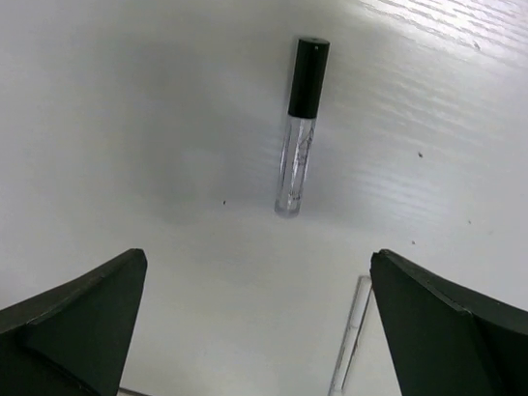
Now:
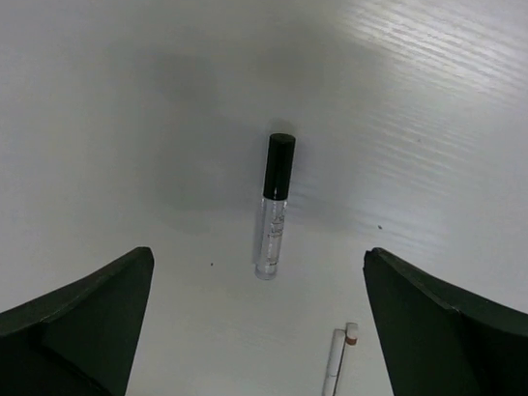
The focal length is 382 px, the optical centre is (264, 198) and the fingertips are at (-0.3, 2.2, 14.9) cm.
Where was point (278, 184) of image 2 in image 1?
[307, 97]
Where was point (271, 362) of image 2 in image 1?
[287, 314]
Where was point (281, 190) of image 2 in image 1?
[311, 107]
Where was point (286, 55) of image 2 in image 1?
out of view
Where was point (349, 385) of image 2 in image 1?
[372, 340]
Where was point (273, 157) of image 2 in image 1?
[302, 64]
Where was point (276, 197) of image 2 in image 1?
[304, 115]
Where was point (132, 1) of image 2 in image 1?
out of view
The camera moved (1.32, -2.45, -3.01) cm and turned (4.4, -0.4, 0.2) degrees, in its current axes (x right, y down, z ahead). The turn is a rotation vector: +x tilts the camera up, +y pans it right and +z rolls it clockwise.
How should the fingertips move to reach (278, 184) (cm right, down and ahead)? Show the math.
In image 1: (307, 97)
Lens distortion: small
Corrected for the turn = (307, 97) rotated by (-4.4, 0.4, -0.2) degrees = (309, 128)
Parallax in y = 128 - 184 = -56 px
Pixels from centre = 128 - 198 = -70 px
Depth = (focal length * move down - pixels from centre * move ahead) / parallax = (382 * (-2.45) - (-70) * (-3.01)) / (-56) = (-935.9 - 210.7) / (-56) = -1146.6 / (-56) = 20.5 cm
Right of the camera = (x - centre x) * depth / focal length = (278 - 264) * 20.5 / 382 = 0.8 cm
Down from the camera = (y - centre y) * depth / focal length = (184 - 198) * 20.5 / 382 = -0.8 cm
From the fingertips = (right, down, depth) - fingertips = (0.8, -0.8, 20.5) - (-0.3, 2.2, 14.9) = (1.1, -3.0, 5.6) cm
Between the fingers? no
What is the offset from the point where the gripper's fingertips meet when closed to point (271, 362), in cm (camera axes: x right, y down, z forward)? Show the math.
In image 1: (287, 314)
Lens distortion: small
Corrected for the turn = (287, 314) rotated by (-4.4, 0.4, -0.2) degrees = (291, 347)
Parallax in x = 291 - 271 = 20 px
Pixels from centre = 291 - 264 = 27 px
Depth = (focal length * move right - pixels from centre * move ahead) / parallax = (382 * 1.32 - 27 * (-3.01)) / 20 = (504.24 - (-81.27)) / 20 = 585.51 / 20 = 29.3 cm
Right of the camera = (x - centre x) * depth / focal length = (271 - 264) * 29.3 / 382 = 0.5 cm
Down from the camera = (y - centre y) * depth / focal length = (362 - 198) * 29.3 / 382 = 12.6 cm
From the fingertips = (right, down, depth) - fingertips = (0.5, 12.6, 29.3) - (-0.3, 2.2, 14.9) = (0.8, 10.4, 14.4) cm
Between the fingers? no
